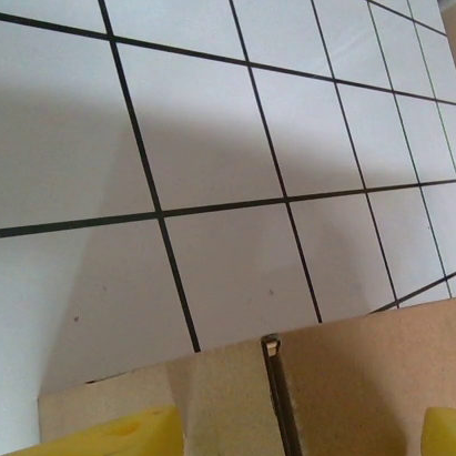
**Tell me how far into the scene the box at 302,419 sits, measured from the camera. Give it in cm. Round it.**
9 centimetres

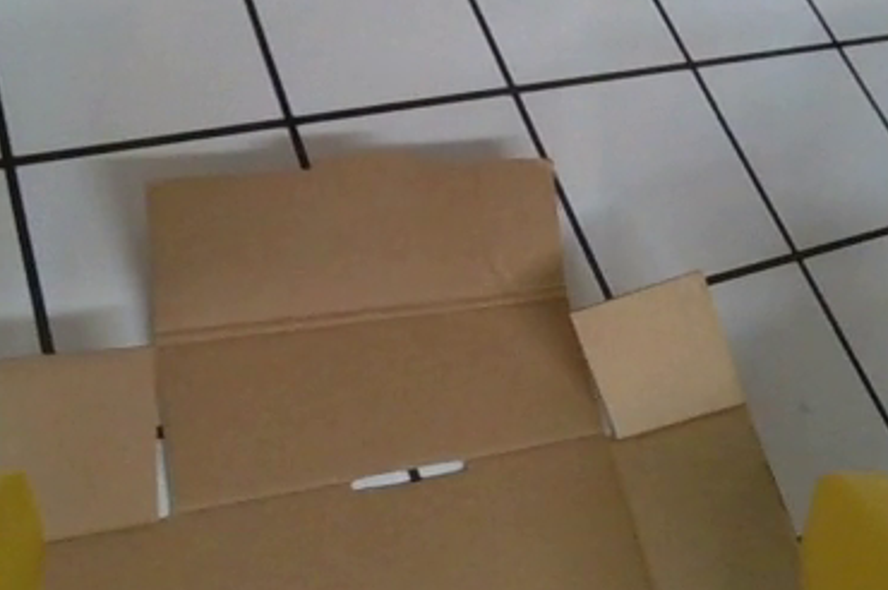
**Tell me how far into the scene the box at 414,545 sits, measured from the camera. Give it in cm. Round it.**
29 centimetres

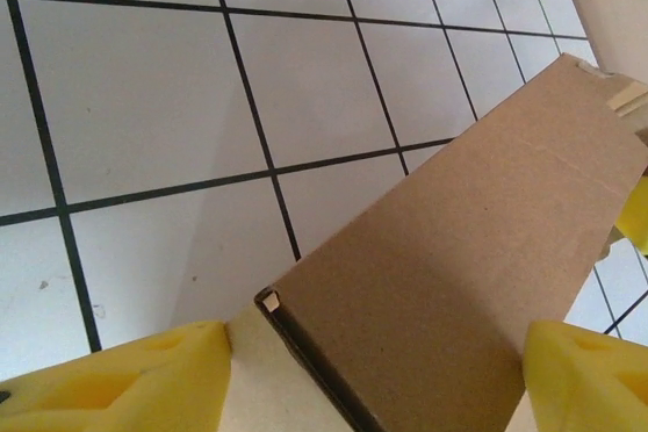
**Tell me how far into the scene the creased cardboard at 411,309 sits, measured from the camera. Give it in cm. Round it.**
9 centimetres

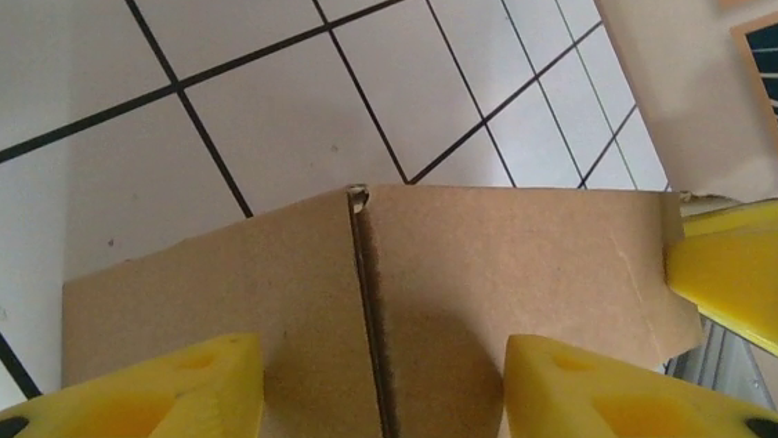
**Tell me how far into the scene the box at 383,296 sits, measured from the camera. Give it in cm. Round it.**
8 centimetres

